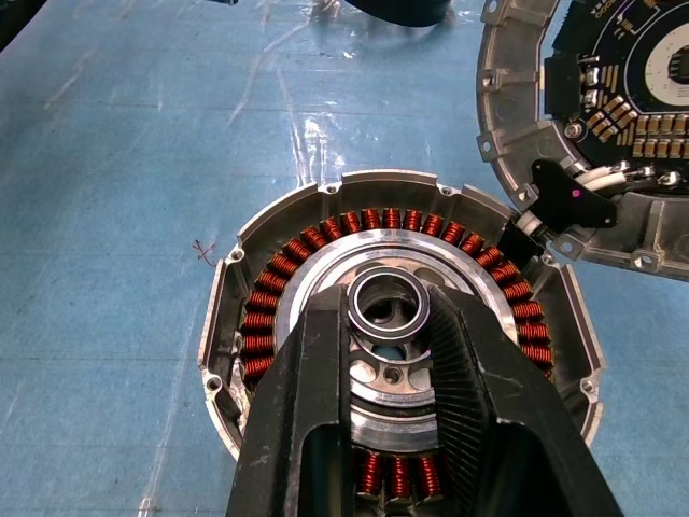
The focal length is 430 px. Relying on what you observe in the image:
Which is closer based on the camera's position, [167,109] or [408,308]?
[408,308]

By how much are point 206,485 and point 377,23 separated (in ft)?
0.787

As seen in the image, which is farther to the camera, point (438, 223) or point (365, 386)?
point (438, 223)

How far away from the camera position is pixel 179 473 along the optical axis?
0.113 m

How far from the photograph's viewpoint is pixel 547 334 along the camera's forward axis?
0.109 meters

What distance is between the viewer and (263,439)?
0.193 feet

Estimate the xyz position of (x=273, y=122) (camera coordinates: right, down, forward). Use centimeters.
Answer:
(-2.9, -6.2, 19.1)

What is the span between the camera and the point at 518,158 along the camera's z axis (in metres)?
0.116

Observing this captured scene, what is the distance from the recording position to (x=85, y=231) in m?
0.155

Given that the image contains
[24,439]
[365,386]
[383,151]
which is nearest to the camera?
[365,386]

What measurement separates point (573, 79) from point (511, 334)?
6.6cm

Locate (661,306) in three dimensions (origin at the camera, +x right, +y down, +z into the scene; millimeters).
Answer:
(111, 15, 144)

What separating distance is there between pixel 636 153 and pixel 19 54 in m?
0.271

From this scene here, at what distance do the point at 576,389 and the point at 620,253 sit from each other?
0.035 meters

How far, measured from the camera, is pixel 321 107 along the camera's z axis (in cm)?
19.8

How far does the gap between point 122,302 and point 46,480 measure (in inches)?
2.09

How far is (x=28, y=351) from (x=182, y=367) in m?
0.048

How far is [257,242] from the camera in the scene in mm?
122

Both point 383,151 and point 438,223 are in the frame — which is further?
point 383,151

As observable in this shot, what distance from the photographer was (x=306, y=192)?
0.125 metres

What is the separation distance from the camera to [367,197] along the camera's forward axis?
13.4 cm

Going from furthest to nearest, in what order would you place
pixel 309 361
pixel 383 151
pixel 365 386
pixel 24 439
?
pixel 383 151
pixel 24 439
pixel 365 386
pixel 309 361

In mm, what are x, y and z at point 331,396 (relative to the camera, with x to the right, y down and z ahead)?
(-1, 20, 62)
